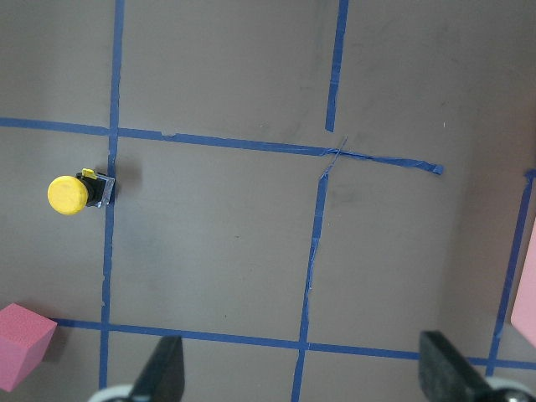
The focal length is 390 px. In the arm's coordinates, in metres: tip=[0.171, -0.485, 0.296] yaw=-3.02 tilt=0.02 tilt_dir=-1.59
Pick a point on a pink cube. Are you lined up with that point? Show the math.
Pink cube: at (27, 332)
Going straight down, the gripper lands at: (281, 229)
Gap right in the image ~ -0.289 m
Gap up in the image ~ -0.107 m
Image right, in the arm's axes = (cos(yaw), sin(yaw)) = (cos(-3.02), sin(-3.02)) = (-0.993, -0.121)
Image up, in the arm's axes = (-sin(yaw), cos(yaw)) = (0.121, -0.993)
Move = gap right * image right + gap up * image up = -0.289 * (-0.993, -0.121) + (-0.107) * (0.121, -0.993) = (0.274, 0.141) m
New position = tip + move = (0.171, -0.485) + (0.274, 0.141) = (0.445, -0.344) m
Length of the move = sqrt(0.274**2 + 0.141**2) = 0.308 m
Lined up (within 0.02 m)? 0.308 >= 0.02, so no
